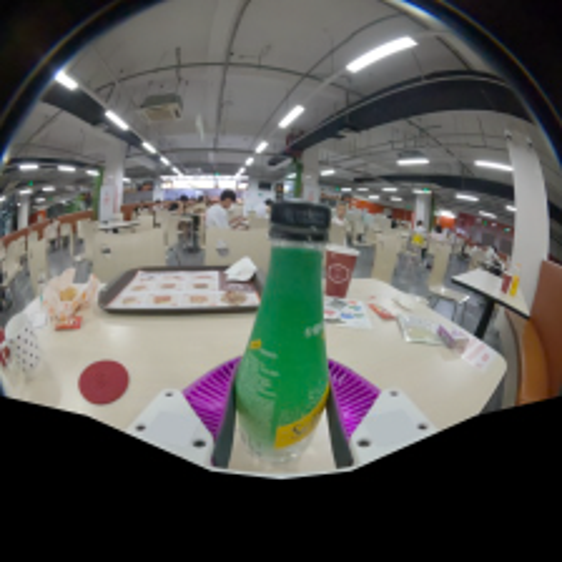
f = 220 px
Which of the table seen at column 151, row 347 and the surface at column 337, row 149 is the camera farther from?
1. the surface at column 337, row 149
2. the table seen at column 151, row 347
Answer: 1
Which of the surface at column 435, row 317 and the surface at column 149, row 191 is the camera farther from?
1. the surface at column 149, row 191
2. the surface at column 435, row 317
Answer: 1
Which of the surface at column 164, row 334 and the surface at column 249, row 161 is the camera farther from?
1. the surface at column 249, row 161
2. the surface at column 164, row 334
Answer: 1
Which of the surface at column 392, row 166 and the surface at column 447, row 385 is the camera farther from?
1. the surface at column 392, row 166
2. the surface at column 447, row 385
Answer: 1
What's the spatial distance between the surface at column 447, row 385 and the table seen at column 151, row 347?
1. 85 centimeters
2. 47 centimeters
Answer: 2
